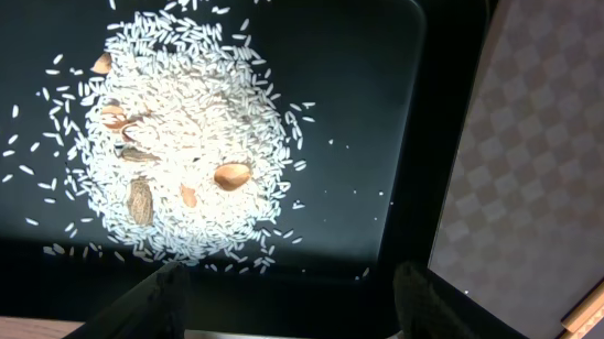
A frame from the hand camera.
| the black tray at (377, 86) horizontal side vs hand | right |
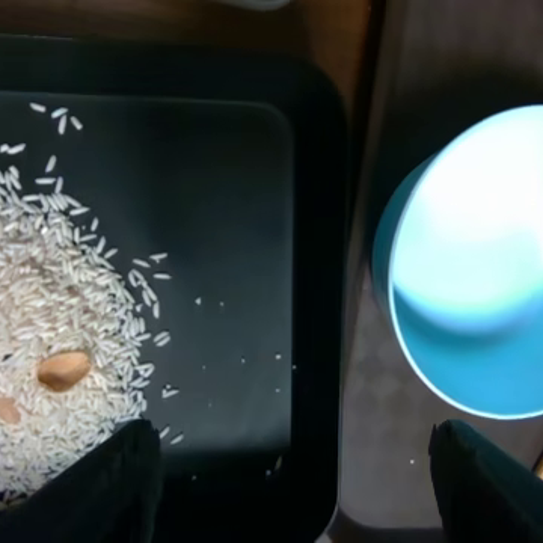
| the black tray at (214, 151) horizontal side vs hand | left |
